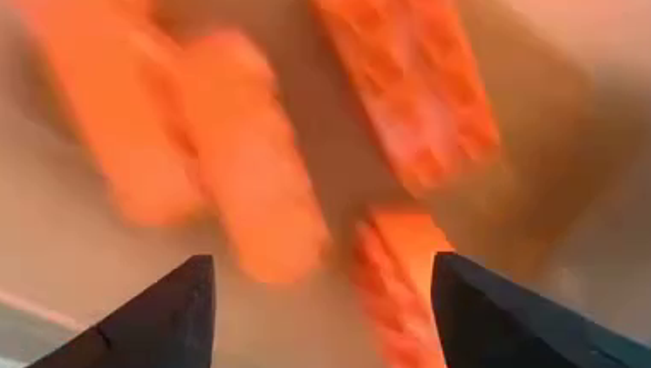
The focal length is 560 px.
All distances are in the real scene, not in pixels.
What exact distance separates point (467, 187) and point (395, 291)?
0.151 feet

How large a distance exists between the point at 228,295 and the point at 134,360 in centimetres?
13.4

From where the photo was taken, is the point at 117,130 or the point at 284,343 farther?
the point at 284,343

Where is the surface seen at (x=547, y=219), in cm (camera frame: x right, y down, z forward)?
(8.0, 1.3, 20.9)

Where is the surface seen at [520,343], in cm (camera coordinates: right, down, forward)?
(2.6, 2.1, 7.7)

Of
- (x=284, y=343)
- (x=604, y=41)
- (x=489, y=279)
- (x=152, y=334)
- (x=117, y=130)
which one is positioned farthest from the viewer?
(x=284, y=343)

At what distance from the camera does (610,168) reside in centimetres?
20.5

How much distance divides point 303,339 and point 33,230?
0.104 m

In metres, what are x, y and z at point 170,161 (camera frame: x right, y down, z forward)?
(-0.040, -0.006, 0.138)

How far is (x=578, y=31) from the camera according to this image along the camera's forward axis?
0.592ft

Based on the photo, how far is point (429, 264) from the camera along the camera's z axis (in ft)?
0.574

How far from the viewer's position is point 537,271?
0.715 ft

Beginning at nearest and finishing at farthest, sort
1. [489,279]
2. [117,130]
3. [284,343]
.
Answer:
[489,279] < [117,130] < [284,343]

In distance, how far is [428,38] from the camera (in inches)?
5.90

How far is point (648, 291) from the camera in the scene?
23.3cm

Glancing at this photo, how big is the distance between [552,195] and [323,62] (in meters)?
0.098

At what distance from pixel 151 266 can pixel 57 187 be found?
4.1 cm

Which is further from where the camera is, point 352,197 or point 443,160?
point 352,197

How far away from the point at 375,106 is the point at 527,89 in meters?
0.060

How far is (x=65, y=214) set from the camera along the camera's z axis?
171 mm

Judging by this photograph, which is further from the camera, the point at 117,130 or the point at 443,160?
the point at 443,160

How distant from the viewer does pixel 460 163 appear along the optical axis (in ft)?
0.546

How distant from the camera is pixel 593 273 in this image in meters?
0.223
